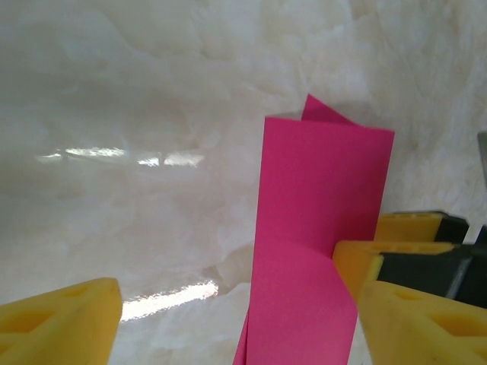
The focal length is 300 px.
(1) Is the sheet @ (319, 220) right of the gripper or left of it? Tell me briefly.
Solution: Looks like right.
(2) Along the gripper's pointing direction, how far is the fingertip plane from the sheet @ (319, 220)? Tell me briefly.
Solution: 9.7 cm forward.
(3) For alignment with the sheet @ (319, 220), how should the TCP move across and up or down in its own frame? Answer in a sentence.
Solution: Move the gripper 5.2 cm right and 3.5 cm down.
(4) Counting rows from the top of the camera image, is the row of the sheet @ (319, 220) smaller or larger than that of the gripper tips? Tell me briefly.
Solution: The row number is smaller for the sheet @ (319, 220).
